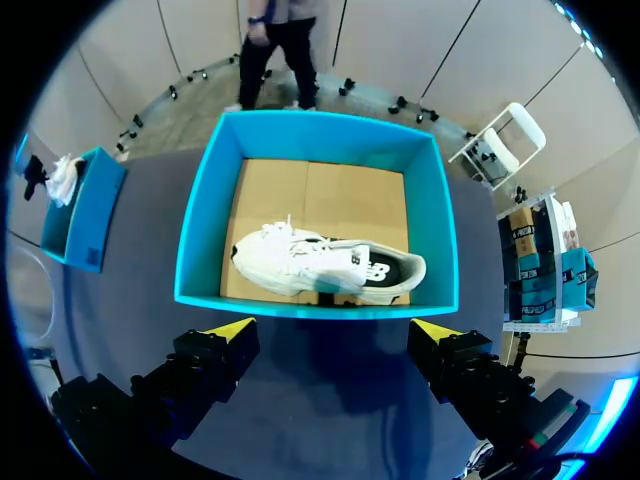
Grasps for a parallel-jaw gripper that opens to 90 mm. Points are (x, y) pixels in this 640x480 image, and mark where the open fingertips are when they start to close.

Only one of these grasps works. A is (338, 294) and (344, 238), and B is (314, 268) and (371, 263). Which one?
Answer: A

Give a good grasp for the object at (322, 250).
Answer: [[340, 237], [340, 297]]

